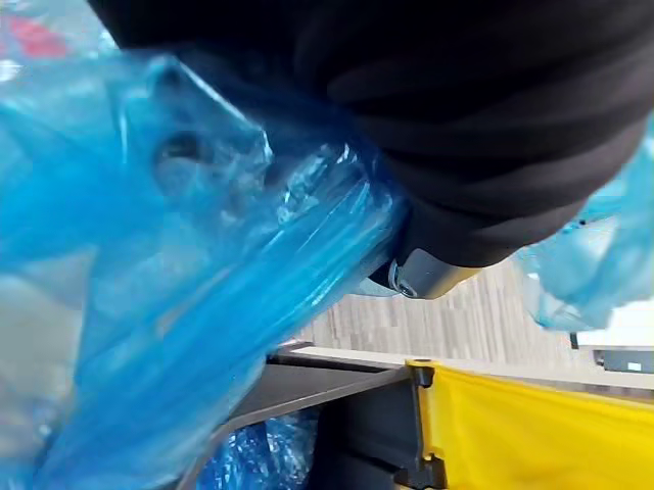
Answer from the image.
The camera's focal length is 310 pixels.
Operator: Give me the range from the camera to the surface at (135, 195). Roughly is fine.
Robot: approx. 121 mm
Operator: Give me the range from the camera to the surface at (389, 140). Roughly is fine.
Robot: approx. 88 mm
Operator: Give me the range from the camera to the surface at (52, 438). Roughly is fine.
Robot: approx. 151 mm
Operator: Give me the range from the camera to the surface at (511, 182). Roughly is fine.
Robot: approx. 81 mm
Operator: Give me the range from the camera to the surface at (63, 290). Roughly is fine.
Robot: approx. 119 mm
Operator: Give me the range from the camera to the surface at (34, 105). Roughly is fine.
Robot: approx. 113 mm
